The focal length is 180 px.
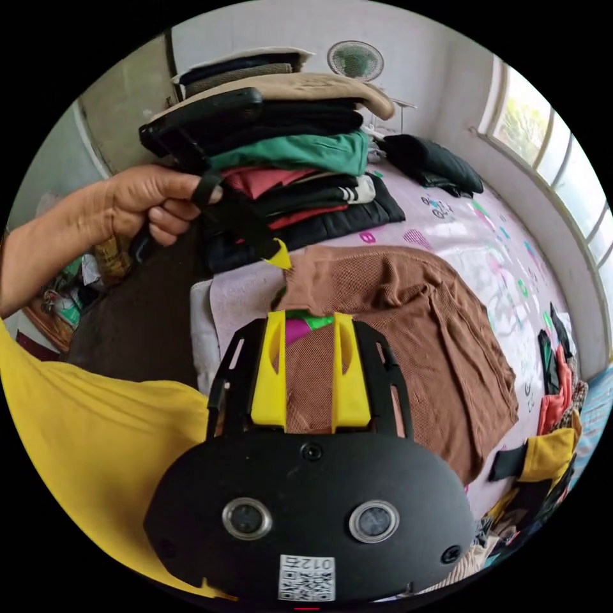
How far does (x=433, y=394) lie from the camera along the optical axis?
247mm

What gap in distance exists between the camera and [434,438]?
21.6cm

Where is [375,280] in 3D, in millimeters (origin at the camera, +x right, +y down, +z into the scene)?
(131, -62, 322)

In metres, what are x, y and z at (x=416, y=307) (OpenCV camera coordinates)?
(0.209, -0.010, 0.304)

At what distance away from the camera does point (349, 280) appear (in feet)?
1.051

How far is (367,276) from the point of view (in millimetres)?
324

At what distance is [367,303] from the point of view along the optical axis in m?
0.313

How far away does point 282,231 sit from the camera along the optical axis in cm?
36.7

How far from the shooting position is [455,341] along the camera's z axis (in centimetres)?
28.3

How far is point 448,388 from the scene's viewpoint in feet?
0.817

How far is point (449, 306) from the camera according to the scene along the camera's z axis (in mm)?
304
